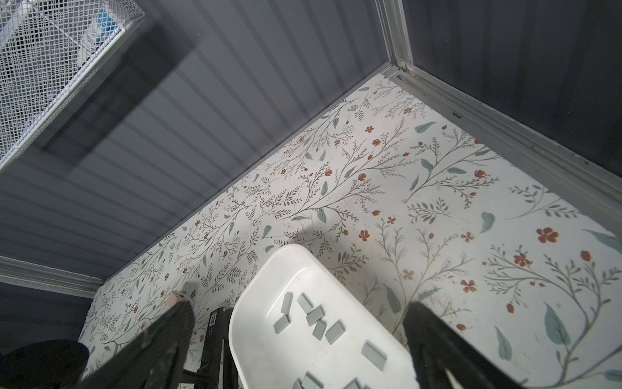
the white tray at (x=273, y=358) offset left or right of the jaws ... 3.5 centimetres to the left.
Up/down (gripper camera) from the gripper axis to the white tray ... Down.
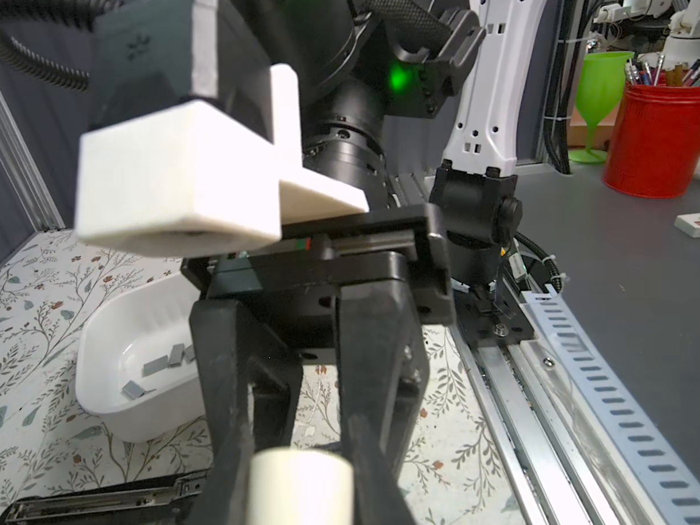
the white tray at (x=134, y=329) offset left or right of the jaws ... 19.5 centimetres to the left.
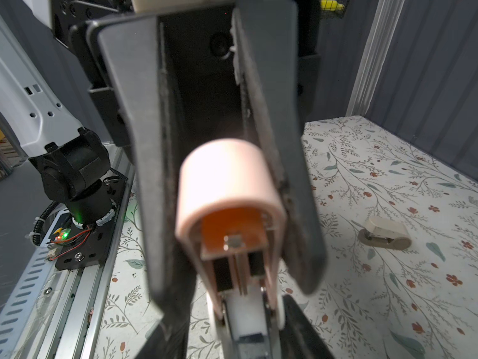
the small beige stapler offset left or right of the jaws ... 22.7 centimetres to the right.
